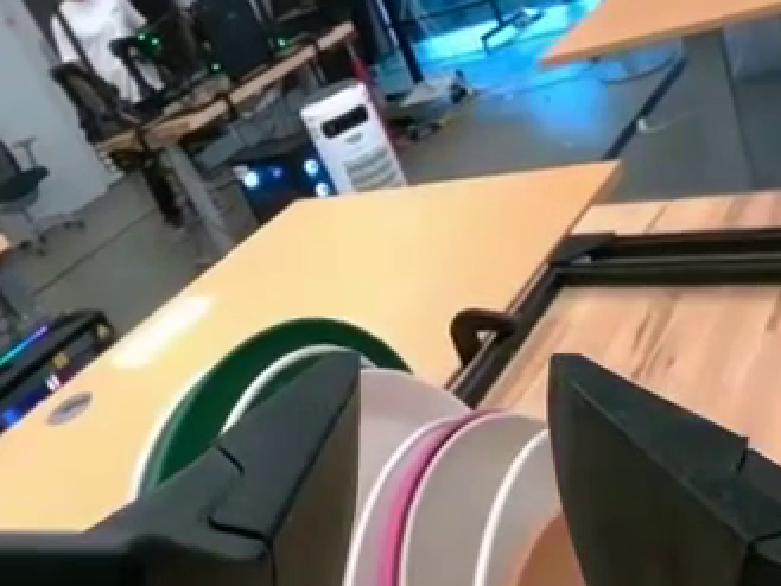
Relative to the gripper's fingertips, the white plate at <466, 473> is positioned 3 cm to the right, 19 cm down and 25 cm forward.
